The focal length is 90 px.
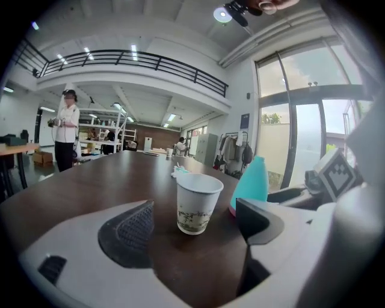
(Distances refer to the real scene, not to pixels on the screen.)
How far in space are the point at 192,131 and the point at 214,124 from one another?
194.8cm

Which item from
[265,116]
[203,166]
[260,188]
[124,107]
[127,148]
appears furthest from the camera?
[127,148]

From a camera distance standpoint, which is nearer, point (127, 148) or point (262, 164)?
point (262, 164)

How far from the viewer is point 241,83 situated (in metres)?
2.27

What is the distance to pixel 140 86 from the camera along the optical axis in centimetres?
179.2

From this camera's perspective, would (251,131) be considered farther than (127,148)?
No

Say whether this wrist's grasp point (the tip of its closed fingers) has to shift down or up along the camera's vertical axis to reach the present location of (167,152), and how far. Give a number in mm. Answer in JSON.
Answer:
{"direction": "up", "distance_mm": 79}

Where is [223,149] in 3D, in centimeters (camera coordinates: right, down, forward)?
(78.6, -14.5, 237.7)

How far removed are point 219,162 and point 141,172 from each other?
2.39 m

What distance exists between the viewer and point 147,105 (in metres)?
3.21

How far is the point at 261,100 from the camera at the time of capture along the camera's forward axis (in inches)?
76.98

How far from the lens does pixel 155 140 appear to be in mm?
5185

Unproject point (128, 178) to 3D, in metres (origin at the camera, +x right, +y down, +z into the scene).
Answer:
(-0.228, 0.082, 0.270)

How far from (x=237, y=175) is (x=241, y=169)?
7.06 inches

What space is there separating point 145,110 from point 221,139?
3.54 meters

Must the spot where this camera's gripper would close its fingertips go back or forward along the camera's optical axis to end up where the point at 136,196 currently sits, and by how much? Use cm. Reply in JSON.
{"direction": "forward", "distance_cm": 8.2}

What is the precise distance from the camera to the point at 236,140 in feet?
7.39

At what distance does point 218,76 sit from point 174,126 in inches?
148.89

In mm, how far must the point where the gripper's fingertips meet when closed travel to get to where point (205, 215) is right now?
36

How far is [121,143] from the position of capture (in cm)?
212.8

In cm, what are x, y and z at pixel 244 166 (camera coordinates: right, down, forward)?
(124.1, 29.8, 207.0)

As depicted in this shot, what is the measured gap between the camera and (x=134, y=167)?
39.5 cm

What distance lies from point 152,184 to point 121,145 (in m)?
2.69

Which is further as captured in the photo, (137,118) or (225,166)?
(137,118)

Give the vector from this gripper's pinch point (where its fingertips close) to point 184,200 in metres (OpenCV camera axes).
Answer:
(-0.021, 0.008, 0.005)

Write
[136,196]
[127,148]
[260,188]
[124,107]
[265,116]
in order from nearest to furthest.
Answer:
[260,188] < [136,196] < [265,116] < [124,107] < [127,148]

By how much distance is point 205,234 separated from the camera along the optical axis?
12.7cm
